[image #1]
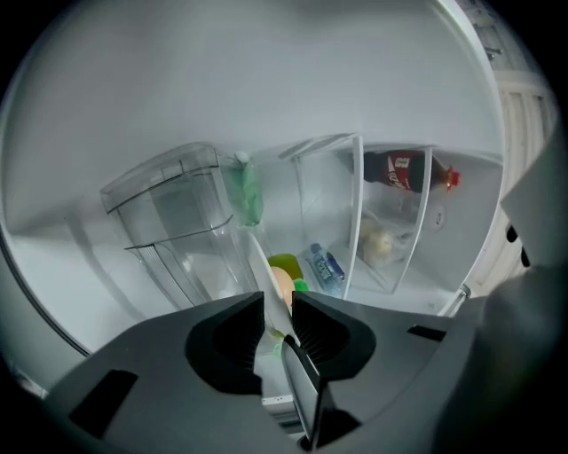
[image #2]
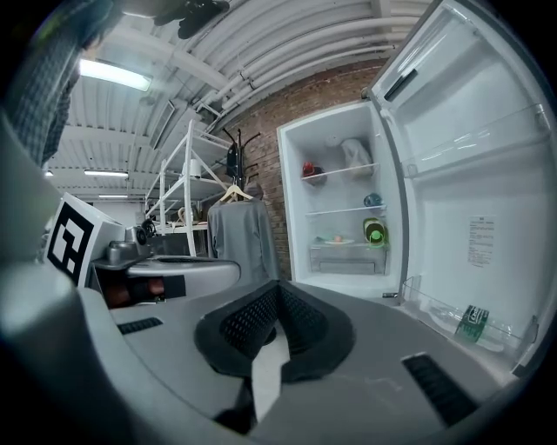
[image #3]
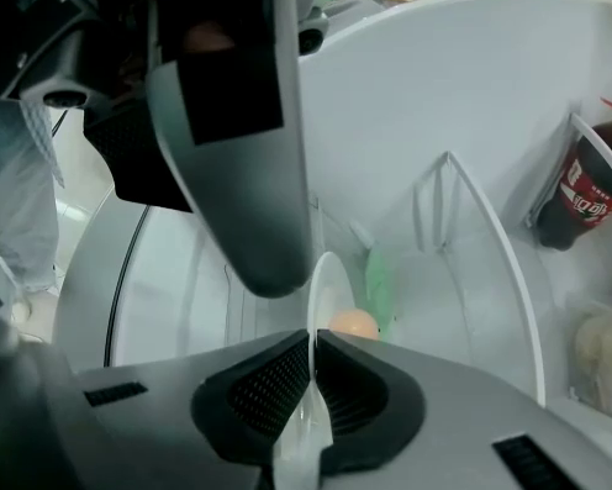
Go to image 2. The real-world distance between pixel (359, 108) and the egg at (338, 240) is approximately 62.4cm.
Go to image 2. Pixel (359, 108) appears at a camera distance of 41.8cm.
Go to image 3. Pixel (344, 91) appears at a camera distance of 12.4cm.
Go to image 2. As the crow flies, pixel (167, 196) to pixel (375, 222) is 196.6cm.
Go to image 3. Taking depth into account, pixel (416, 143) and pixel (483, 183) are 14.8cm apart.
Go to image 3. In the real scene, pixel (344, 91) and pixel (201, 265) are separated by 25.3cm, point to point.
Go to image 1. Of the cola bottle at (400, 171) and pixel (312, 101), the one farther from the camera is the cola bottle at (400, 171).
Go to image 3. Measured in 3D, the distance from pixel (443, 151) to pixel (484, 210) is 8.4cm.
